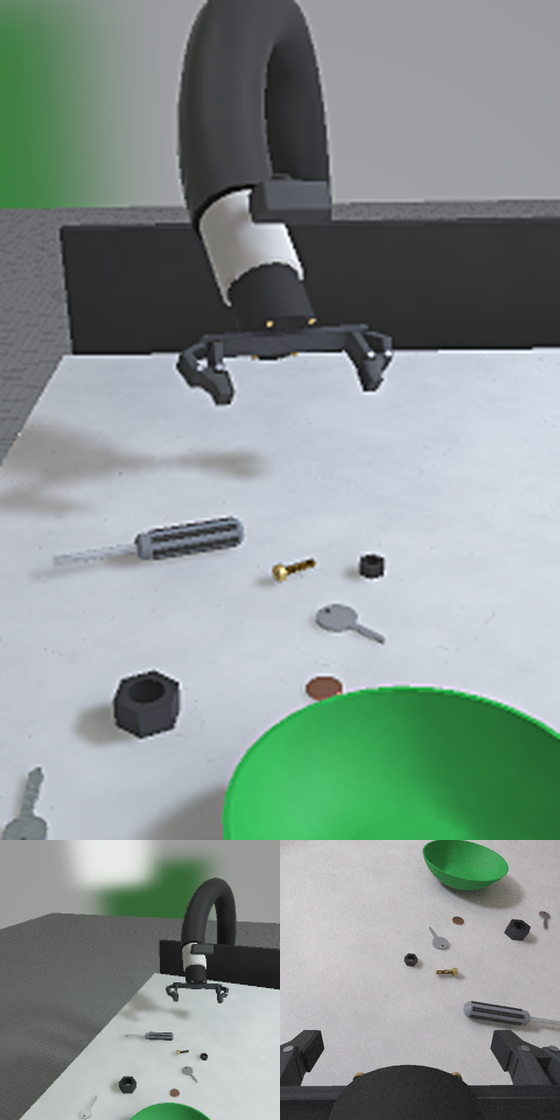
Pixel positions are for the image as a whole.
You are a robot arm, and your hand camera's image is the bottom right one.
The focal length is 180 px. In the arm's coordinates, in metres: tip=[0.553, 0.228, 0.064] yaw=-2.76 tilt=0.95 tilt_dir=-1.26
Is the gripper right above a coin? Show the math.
Coin: pixel (458, 921)
Where the gripper would land if it went straight down: (400, 1062)
Gap right in the image ≈ 0.093 m
Gap up in the image ≈ 0.228 m
Image right, in the arm's axes = (cos(yaw), sin(yaw)) = (cos(-2.76), sin(-2.76)) = (-0.928, -0.372)
Image up, in the arm's axes = (-sin(yaw), cos(yaw)) = (0.372, -0.928)
Move = gap right × image right + gap up × image up = 0.093 × (-0.928, -0.372) + 0.228 × (0.372, -0.928) = (-0.001, -0.246) m
Target = tip + move = (0.553, 0.228) + (-0.001, -0.246) = (0.552, -0.018) m
Distance to move = √((-0.001)² + (-0.246)²) = 0.246 m
Lined up (within 0.02 m)? 0.246 ≥ 0.02, so no
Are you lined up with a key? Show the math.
Key: pixel (439, 941)
Where the gripper would land if it went straight down: (400, 1062)
Gap right in the image ≈ 0.054 m
Gap up in the image ≈ 0.173 m
Image right, in the arm's axes = (cos(yaw), sin(yaw)) = (cos(-2.76), sin(-2.76)) = (-0.928, -0.372)
Image up, in the arm's axes = (-sin(yaw), cos(yaw)) = (0.372, -0.928)
Move = gap right × image right + gap up × image up = 0.054 × (-0.928, -0.372) + 0.173 × (0.372, -0.928) = (0.014, -0.181) m
Target = tip + move = (0.553, 0.228) + (0.014, -0.181) = (0.567, 0.047) m
Distance to move = √(0.014² + (-0.181)²) = 0.182 m
Lined up (within 0.02 m)? 0.182 ≥ 0.02, so no
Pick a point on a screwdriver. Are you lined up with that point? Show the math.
Screwdriver: pixel (506, 1015)
Where the gripper would land if it went straight down: (400, 1062)
Gap right in the image ≈ 0.116 m
Gap up in the image ≈ 0.048 m
Image right, in the arm's axes = (cos(yaw), sin(yaw)) = (cos(-2.76), sin(-2.76)) = (-0.928, -0.372)
Image up, in the arm's axes = (-sin(yaw), cos(yaw)) = (0.372, -0.928)
Move = gap right × image right + gap up × image up = 0.116 × (-0.928, -0.372) + 0.048 × (0.372, -0.928) = (-0.090, -0.088) m
Target = tip + move = (0.553, 0.228) + (-0.090, -0.088) = (0.463, 0.140) m
Distance to move = √((-0.090)² + (-0.088)²) = 0.126 m
Lined up (within 0.02 m)? 0.126 ≥ 0.02, so no
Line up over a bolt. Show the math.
Bolt: pixel (451, 972)
Where the gripper would land if it went straight down: (400, 1062)
Gap right in the image ≈ 0.065 m
Gap up in the image ≈ 0.113 m
Image right, in the arm's axes = (cos(yaw), sin(yaw)) = (cos(-2.76), sin(-2.76)) = (-0.928, -0.372)
Image up, in the arm's axes = (-sin(yaw), cos(yaw)) = (0.372, -0.928)
Move = gap right × image right + gap up × image up = 0.065 × (-0.928, -0.372) + 0.113 × (0.372, -0.928) = (-0.018, -0.129) m
Target = tip + move = (0.553, 0.228) + (-0.018, -0.129) = (0.535, 0.099) m
Distance to move = √((-0.018)² + (-0.129)²) = 0.130 m
Lined up before moving (within 0.02 m)? 0.130 ≥ 0.02, so no
